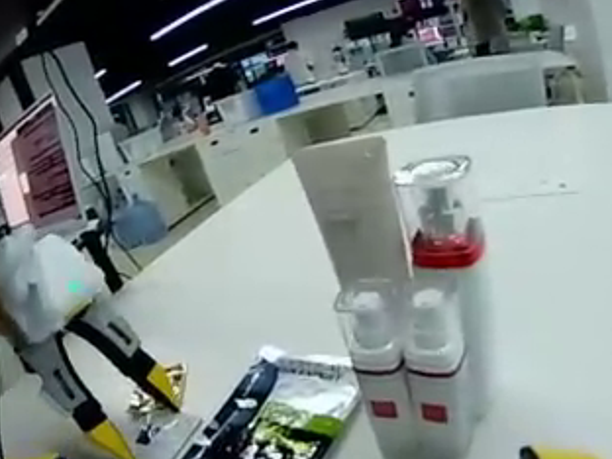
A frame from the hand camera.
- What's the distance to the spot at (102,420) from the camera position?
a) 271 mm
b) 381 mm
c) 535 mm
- a
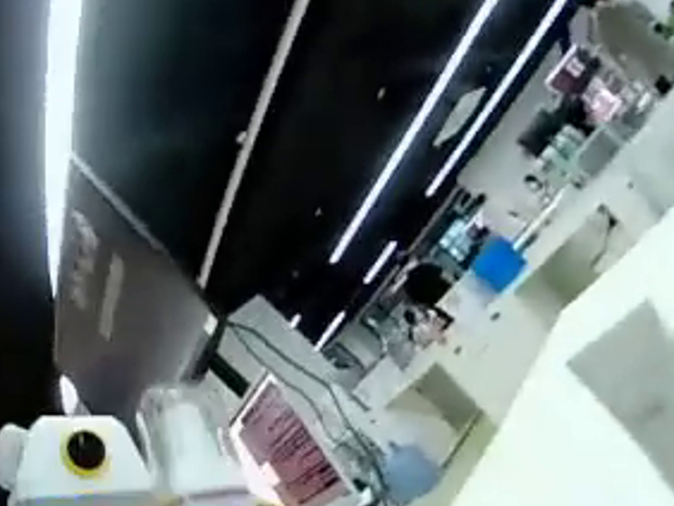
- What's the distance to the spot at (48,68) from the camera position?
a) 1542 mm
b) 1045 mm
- a
